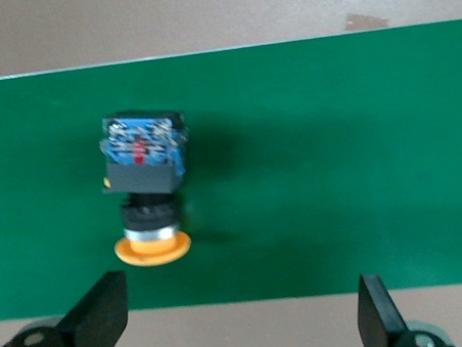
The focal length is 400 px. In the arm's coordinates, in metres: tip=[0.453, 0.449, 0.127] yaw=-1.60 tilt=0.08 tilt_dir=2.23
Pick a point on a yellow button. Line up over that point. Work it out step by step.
Yellow button: at (144, 184)
Where the gripper would land: (259, 227)
Gap right in the image: about -0.051 m
Gap up in the image: about 0.035 m
Image right, in the arm's axes = (cos(yaw), sin(yaw)) = (cos(-1.60), sin(-1.60)) = (-0.029, -1.000)
Image up, in the arm's axes = (-sin(yaw), cos(yaw)) = (1.000, -0.029)
Move = gap right * image right + gap up * image up = -0.051 * (-0.029, -1.000) + 0.035 * (1.000, -0.029) = (0.036, 0.050) m
Target = tip + move = (0.453, 0.449) + (0.036, 0.050) = (0.489, 0.499) m
Length of the move = sqrt(0.036^2 + 0.050^2) = 0.062 m
Already lined up (within 0.02 m)? 0.062 >= 0.02, so no
